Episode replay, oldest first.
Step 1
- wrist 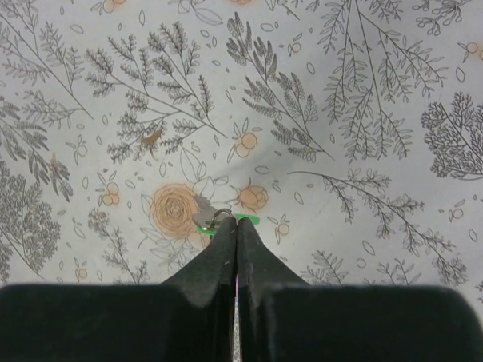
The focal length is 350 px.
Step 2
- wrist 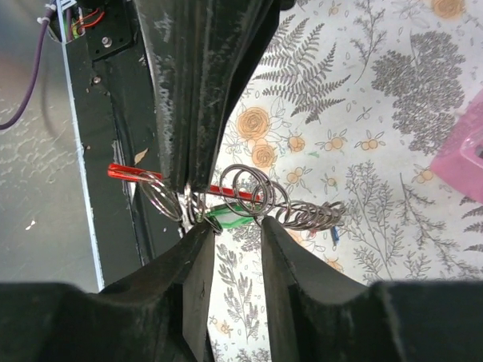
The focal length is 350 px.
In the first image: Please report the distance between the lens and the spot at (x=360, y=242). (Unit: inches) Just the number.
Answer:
9.0
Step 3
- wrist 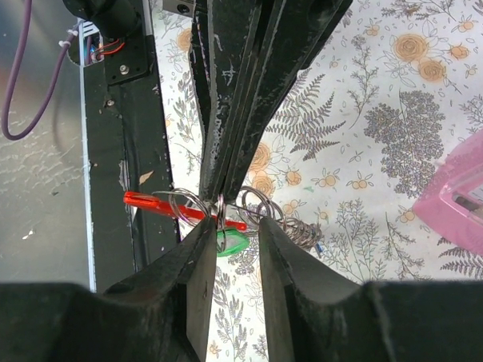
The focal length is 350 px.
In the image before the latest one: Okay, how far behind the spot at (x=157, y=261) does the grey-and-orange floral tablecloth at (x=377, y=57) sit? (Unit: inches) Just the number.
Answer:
11.1
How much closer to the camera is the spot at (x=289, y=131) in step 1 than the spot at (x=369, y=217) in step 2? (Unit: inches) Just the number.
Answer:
5.0
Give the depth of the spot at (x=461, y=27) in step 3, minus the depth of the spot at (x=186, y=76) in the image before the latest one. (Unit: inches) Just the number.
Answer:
13.0
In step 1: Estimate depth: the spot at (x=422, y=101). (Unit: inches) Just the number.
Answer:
8.4
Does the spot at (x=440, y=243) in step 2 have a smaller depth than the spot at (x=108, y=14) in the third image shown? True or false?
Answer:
True
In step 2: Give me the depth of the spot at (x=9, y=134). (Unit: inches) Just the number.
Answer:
20.4
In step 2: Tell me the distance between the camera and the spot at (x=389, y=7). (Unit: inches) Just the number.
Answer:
15.0
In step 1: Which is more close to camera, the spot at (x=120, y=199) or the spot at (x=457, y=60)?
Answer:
spot at (x=457, y=60)
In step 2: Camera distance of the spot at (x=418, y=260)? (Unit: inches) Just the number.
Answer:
13.3
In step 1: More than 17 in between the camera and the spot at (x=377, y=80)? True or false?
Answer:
False
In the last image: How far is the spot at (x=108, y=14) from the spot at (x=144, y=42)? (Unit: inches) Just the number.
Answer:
2.4
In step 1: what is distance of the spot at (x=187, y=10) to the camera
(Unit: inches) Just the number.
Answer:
9.2
